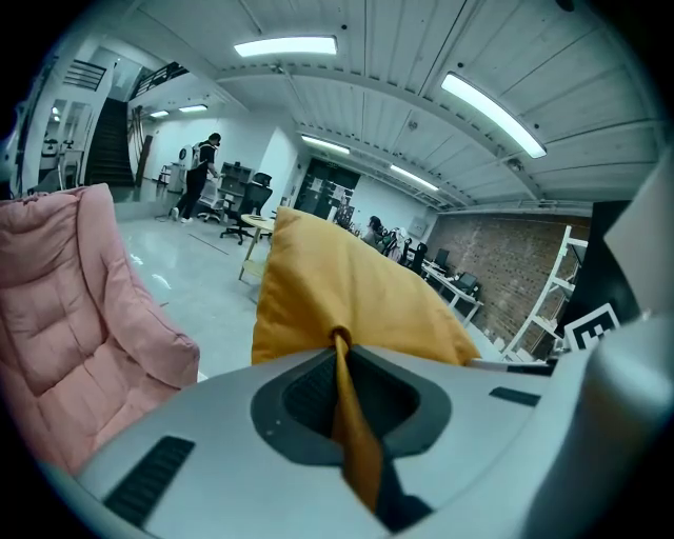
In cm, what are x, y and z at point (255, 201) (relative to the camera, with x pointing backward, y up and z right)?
(-220.0, 105.6, -134.4)

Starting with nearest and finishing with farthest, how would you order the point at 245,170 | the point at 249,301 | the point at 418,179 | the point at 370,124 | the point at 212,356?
1. the point at 212,356
2. the point at 249,301
3. the point at 370,124
4. the point at 245,170
5. the point at 418,179

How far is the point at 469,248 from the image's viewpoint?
300.0cm

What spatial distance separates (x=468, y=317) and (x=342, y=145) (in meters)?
4.29

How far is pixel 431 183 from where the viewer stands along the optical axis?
310.8cm

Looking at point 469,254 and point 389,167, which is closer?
point 469,254

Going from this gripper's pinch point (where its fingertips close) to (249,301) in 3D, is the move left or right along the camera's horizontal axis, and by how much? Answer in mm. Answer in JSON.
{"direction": "left", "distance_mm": 844}

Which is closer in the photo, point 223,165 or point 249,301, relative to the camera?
point 249,301

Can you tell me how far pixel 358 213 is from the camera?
4517mm

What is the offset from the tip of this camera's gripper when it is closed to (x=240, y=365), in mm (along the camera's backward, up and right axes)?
(-659, -527, -609)

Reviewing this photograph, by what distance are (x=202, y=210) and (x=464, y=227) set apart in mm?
6121

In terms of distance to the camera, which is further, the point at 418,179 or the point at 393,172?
the point at 393,172

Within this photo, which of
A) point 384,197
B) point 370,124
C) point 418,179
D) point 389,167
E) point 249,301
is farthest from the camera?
point 384,197

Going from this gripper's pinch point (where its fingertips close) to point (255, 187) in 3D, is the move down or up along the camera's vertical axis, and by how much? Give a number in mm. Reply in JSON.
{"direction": "up", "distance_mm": 1282}

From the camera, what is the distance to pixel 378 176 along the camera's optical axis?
13.684 feet

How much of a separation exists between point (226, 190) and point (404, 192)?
462.3cm

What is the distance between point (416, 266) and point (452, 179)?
241.7 centimetres

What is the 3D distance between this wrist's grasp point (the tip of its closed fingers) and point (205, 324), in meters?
1.29

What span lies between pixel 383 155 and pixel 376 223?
6.842 ft

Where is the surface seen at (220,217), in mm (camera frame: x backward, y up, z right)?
(-2847, 1110, -2594)

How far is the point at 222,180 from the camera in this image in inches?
107.72

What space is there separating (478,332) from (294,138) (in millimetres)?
5795

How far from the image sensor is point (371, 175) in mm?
4160

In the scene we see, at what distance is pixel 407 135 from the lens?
2.22 m

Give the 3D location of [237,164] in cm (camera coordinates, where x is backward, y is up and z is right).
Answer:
(-266.1, 221.8, -220.5)

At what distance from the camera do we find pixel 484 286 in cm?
239.8

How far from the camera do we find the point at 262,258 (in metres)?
2.20
